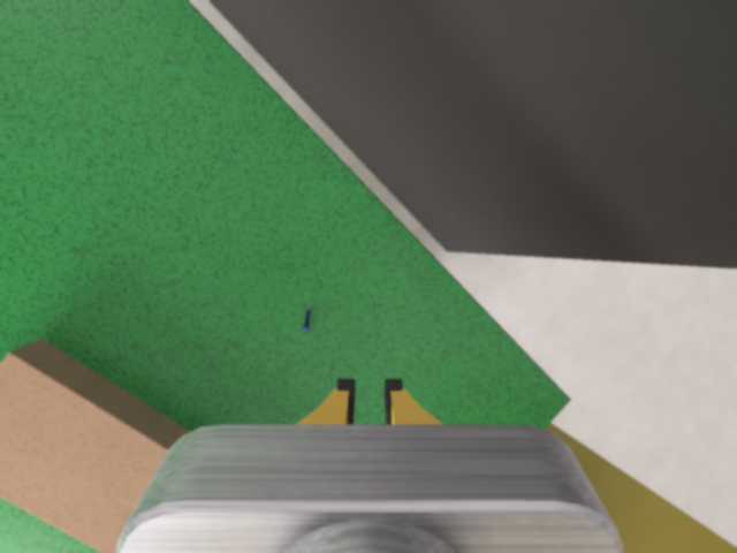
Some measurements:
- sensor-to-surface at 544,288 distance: 132.0 cm
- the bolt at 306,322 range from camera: 41.8 cm
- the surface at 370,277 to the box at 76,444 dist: 26.3 cm
